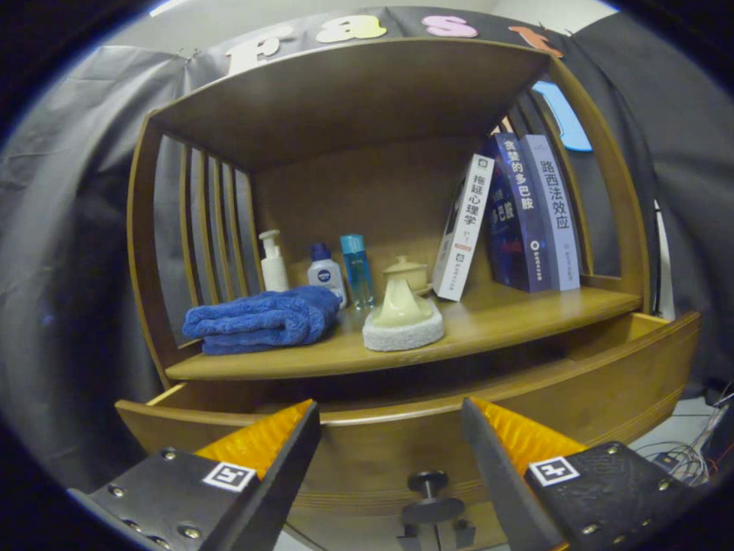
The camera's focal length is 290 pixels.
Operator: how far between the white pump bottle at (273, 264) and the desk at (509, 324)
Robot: Approximately 42.0 cm
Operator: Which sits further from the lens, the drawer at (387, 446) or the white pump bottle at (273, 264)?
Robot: The white pump bottle
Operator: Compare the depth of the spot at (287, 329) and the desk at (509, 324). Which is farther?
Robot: The spot at (287, 329)
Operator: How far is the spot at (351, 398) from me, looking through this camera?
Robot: Approximately 36.4 cm
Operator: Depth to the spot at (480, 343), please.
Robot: Approximately 21.6 cm
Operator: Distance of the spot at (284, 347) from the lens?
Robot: Approximately 30.1 cm
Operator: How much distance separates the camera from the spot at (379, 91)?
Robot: Approximately 34.3 cm
